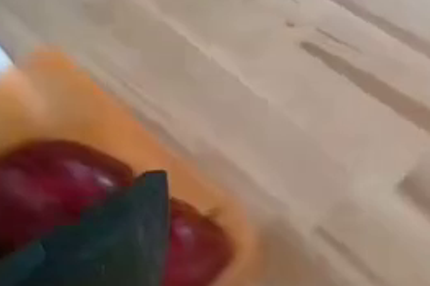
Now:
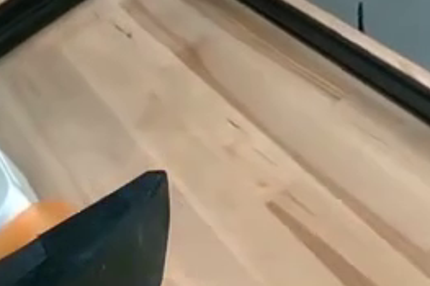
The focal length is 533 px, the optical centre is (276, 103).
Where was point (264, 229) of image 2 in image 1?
[301, 71]
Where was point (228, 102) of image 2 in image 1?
out of view
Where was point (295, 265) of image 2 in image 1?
[345, 105]
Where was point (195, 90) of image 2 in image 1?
out of view
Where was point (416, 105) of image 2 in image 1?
out of view
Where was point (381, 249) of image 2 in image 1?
out of view
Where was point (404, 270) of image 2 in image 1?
out of view
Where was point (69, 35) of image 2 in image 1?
out of view
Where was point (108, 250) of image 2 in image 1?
on the gripper
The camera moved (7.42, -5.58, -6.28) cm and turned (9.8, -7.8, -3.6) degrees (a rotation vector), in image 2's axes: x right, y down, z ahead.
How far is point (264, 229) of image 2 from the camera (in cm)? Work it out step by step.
Same point in image 1: (301, 71)
Lens distortion: small
Corrected for the turn = (301, 71) rotated by (-9.8, 7.8, 3.6) degrees = (374, 167)
Disparity in x = 374 - 264 = 110 px
Pixels from centre = 374 - 276 = 98 px
Depth = (focal length * move right - pixels from centre * move ahead) / disparity = (533 * 7.42 - 98 * (-6.28)) / 110 = (3954.86 - (-615.44)) / 110 = 4570.3 / 110 = 41.5 cm
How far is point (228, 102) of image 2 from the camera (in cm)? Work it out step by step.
Same point in image 1: out of view, so can't triangulate
Estimated depth ~ 50.6 cm
